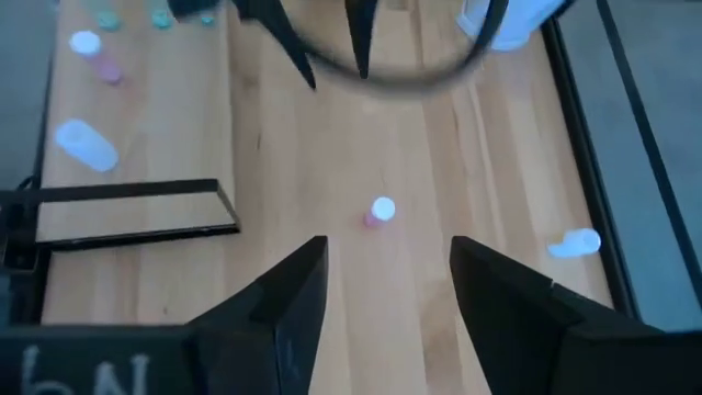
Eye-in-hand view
Which is closer: pixel (286, 295), pixel (682, 282)?
(A) pixel (286, 295)
(B) pixel (682, 282)
-> A
How much more distant than pixel (634, 350) is pixel (464, 120)?
(A) 50cm
(B) 33cm
-> A
Determine the distance from pixel (78, 88) to pixel (484, 131).
(A) 54cm
(B) 39cm
-> A
distance camera pixel (78, 88)
(A) 131cm
(B) 23cm
(C) 73cm
(D) 40cm
-> D
